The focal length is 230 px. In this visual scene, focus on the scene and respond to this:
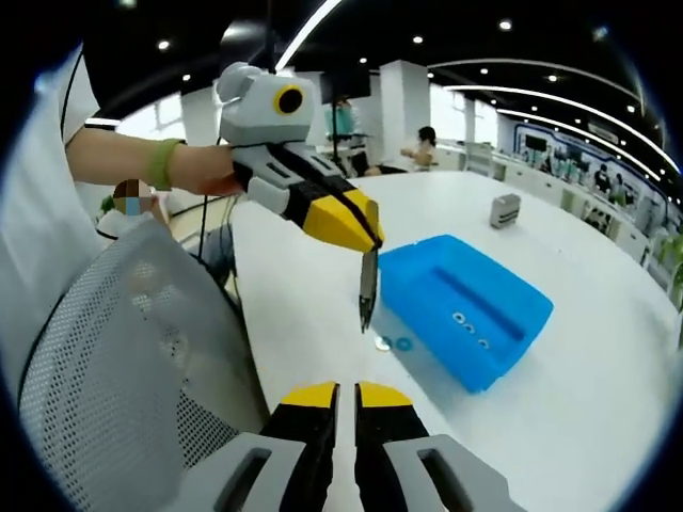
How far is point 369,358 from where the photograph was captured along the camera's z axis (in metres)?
0.193

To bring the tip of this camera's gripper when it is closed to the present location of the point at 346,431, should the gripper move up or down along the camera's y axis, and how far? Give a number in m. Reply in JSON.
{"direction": "down", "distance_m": 0.055}

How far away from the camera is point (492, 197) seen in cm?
60.2

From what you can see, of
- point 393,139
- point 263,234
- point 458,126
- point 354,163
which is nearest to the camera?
point 263,234

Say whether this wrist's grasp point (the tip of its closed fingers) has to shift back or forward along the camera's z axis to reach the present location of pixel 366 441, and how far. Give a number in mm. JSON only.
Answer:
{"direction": "back", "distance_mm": 66}

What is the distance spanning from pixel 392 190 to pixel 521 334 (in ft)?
1.802

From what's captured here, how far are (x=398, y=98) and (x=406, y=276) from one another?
417.4 cm

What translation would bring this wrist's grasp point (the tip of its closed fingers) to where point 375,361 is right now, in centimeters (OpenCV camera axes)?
(2.4, 1.6, 6.5)

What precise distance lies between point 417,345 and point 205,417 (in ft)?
0.630

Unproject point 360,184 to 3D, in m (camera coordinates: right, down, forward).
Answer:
(0.053, -0.302, 0.708)

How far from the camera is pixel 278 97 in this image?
0.416 ft

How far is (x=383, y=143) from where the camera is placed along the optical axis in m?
3.919

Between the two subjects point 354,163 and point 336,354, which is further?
point 354,163

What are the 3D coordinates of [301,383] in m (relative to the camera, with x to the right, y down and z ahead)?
(-0.036, 0.093, 0.174)

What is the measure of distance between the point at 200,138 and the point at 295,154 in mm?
4492

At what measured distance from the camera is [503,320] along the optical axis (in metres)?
0.201

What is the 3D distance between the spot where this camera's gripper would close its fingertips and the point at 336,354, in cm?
7.5

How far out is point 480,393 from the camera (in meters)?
0.148

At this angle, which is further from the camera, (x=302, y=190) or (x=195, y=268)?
(x=195, y=268)

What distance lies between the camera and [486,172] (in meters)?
2.243

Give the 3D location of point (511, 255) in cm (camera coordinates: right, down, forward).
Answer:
(29.5, -3.4, 31.7)

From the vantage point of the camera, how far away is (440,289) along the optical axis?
0.258 meters

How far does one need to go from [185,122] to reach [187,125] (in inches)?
3.58

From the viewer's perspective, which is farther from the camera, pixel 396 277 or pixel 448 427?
pixel 396 277

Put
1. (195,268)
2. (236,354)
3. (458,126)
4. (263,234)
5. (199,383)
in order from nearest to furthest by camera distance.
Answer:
1. (199,383)
2. (236,354)
3. (195,268)
4. (263,234)
5. (458,126)

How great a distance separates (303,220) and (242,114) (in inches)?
3.85

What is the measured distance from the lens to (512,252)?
327 millimetres
